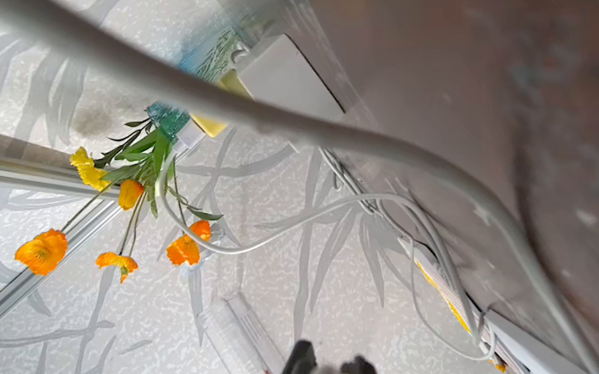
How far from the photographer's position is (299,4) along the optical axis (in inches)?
4.84

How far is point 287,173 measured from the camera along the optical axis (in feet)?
2.93

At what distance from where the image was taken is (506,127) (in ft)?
0.19

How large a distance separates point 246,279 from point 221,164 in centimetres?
23.4

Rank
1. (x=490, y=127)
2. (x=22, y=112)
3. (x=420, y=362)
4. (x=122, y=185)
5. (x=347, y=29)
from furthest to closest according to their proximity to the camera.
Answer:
(x=420, y=362)
(x=122, y=185)
(x=22, y=112)
(x=347, y=29)
(x=490, y=127)

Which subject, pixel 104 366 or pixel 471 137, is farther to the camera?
pixel 104 366

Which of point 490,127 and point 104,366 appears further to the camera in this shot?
point 104,366

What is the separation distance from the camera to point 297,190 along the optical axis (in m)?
0.89

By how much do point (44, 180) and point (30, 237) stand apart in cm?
23.9

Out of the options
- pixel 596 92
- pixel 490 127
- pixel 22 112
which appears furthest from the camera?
pixel 22 112

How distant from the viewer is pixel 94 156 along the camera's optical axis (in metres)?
0.77

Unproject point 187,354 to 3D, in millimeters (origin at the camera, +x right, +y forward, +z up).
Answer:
(-223, 902, -313)

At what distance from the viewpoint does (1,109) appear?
0.57 m

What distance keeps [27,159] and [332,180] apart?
1.730ft

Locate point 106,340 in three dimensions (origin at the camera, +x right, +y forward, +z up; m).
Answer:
(-0.398, 0.935, -0.293)

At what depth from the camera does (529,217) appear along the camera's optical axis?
79 mm

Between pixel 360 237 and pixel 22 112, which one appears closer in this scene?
pixel 22 112

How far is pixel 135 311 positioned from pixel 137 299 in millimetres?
23

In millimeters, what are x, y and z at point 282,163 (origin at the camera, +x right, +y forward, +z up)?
(-35, 895, 50)

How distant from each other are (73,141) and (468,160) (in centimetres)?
75.0

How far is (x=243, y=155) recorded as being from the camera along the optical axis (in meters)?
0.92

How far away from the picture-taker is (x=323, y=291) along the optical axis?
0.86m

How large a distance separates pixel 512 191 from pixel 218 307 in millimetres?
867
